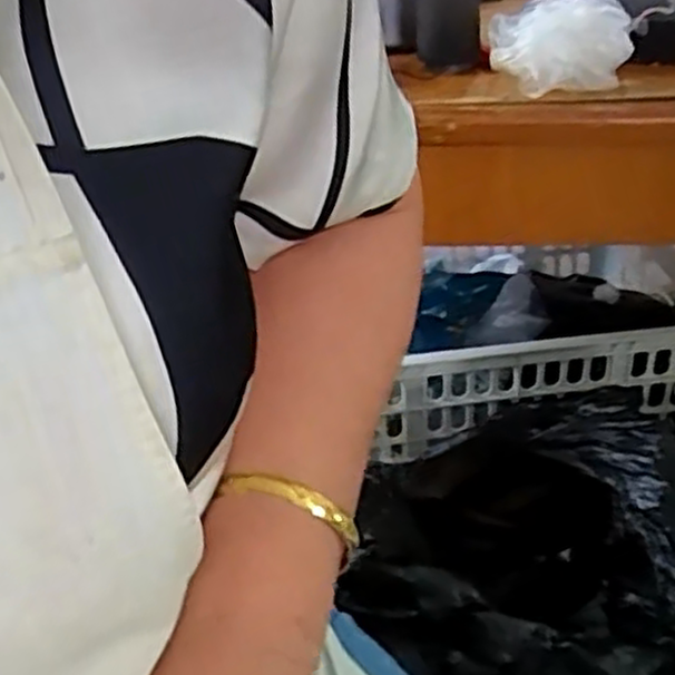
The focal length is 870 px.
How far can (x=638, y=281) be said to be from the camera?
3.614 feet

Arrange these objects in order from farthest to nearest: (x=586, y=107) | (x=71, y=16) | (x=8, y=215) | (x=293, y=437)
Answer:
(x=586, y=107) → (x=293, y=437) → (x=71, y=16) → (x=8, y=215)

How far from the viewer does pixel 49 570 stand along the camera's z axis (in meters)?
0.195

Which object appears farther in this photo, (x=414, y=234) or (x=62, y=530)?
(x=414, y=234)

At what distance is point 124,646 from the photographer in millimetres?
231

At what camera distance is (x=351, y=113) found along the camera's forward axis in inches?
12.04

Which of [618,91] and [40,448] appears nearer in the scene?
[40,448]

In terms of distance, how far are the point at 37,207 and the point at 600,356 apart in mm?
837

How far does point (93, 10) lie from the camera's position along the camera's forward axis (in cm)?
18.8

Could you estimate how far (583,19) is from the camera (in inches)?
24.11

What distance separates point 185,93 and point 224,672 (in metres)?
0.162

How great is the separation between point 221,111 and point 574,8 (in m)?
0.481

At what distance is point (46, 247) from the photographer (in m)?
0.168

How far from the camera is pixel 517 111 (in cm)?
60.4

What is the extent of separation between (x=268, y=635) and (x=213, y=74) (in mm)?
165

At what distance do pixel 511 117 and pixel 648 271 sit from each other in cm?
55.7

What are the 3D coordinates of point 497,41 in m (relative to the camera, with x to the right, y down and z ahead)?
(0.117, -0.216, 0.631)

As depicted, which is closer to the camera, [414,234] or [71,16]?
[71,16]

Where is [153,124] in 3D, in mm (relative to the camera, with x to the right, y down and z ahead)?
(-42, -49, 201)

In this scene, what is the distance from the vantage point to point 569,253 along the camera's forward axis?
3.980ft

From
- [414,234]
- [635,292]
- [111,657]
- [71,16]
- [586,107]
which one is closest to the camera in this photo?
[71,16]

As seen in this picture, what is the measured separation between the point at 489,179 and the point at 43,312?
52.5 centimetres

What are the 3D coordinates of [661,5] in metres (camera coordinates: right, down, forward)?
(0.244, -0.251, 0.647)
